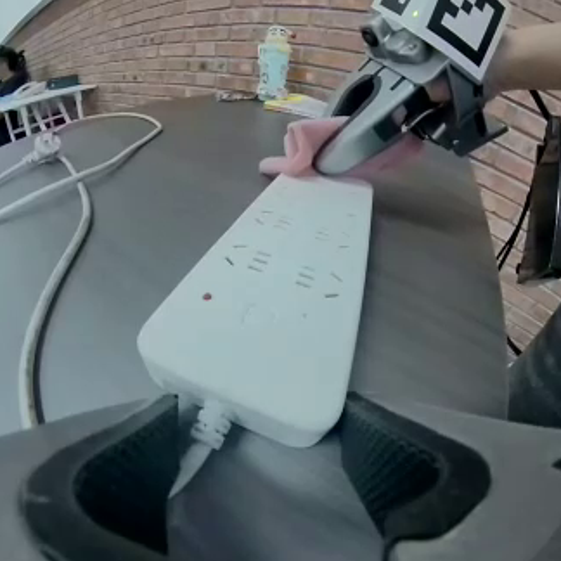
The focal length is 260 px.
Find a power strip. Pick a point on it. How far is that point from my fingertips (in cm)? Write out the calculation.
Where the fingertips would meet: at (278, 390), depth ≈ 11.0 cm
Power strip: at (267, 290), depth ≈ 12.2 cm
Forward = object depth − fingertip depth = 12.2 − 11.0 = 1.2 cm
Right of the fingertips ≈ -0.5 cm
Down from the fingertips ≈ -4.4 cm
Straight-line distance = √(forward² + right² + down²) = √(1.2² + (-0.5)² + (-4.4)²) = 4.6 cm
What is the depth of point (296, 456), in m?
0.095
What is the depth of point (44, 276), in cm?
15.3
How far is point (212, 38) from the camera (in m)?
0.813
